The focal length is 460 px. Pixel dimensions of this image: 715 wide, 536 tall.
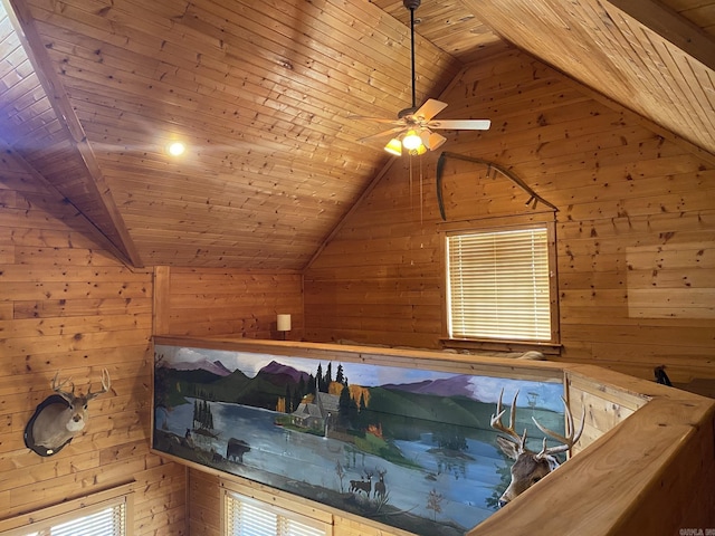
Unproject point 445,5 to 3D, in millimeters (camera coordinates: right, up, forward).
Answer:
(740, 2220, 3846)

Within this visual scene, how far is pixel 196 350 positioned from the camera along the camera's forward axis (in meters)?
4.68

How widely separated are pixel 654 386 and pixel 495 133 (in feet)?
12.4

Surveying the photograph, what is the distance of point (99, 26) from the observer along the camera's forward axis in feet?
10.0

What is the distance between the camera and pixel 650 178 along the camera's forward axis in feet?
13.6

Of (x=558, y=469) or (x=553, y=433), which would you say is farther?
(x=553, y=433)

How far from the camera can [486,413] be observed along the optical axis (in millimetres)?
2812

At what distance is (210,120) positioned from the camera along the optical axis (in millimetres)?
4051

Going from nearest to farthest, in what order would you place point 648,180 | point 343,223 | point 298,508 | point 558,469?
point 558,469
point 648,180
point 298,508
point 343,223

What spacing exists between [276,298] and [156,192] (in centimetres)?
250

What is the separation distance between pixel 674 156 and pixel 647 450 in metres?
4.05

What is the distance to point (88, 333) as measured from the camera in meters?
4.73

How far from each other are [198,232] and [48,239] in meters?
1.41

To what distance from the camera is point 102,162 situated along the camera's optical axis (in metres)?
3.88

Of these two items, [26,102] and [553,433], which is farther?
[26,102]

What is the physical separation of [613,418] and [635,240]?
2.75m

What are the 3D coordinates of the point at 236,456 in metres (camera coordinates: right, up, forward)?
(-1.15, -1.78, 4.31)

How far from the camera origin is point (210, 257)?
5.60 meters

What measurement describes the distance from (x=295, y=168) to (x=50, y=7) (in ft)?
8.52

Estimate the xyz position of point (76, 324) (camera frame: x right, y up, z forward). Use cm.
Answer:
(-286, -57, 464)

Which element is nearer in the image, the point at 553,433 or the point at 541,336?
the point at 553,433

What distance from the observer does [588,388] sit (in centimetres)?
229

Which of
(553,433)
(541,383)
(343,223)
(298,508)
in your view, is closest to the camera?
(553,433)
